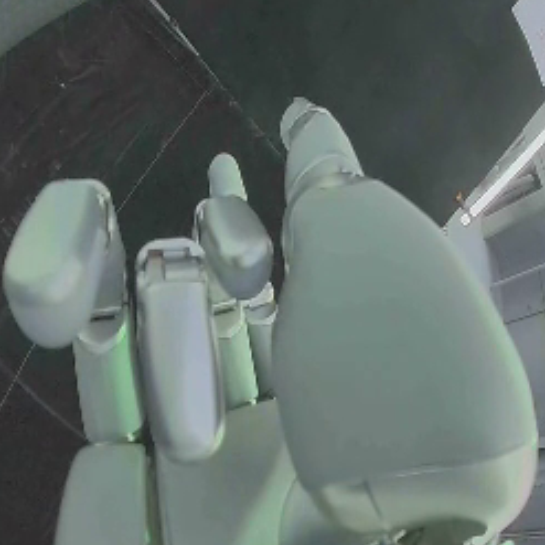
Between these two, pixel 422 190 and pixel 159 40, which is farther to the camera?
pixel 422 190

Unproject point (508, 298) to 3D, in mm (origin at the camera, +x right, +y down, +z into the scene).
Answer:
(2107, 265, 2148)

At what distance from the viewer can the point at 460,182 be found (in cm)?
97.5

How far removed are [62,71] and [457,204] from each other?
4.518 ft

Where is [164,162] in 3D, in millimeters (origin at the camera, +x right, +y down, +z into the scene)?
(-302, -234, 767)

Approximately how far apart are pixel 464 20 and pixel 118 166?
111.2 centimetres

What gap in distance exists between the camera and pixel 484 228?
7.976 ft

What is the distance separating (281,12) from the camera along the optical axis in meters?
0.729

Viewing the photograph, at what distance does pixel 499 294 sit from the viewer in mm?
2230

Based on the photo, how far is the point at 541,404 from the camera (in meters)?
1.680

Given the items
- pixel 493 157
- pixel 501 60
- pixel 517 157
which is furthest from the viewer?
pixel 517 157

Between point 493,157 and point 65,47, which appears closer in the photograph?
point 65,47

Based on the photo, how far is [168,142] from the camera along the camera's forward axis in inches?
30.50

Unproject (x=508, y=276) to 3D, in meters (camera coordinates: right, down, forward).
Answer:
(2.136, 0.103, 2.170)

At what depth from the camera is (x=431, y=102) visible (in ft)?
2.735

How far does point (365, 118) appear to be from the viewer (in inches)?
34.54

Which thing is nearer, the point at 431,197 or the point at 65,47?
the point at 65,47

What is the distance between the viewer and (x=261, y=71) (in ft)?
2.696

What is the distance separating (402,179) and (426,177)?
0.329 feet

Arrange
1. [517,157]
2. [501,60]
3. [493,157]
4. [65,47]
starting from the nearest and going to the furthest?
[65,47] → [501,60] → [493,157] → [517,157]

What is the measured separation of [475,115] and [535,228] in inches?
79.25

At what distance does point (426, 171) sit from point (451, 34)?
406 millimetres

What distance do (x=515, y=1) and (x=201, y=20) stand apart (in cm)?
106.9
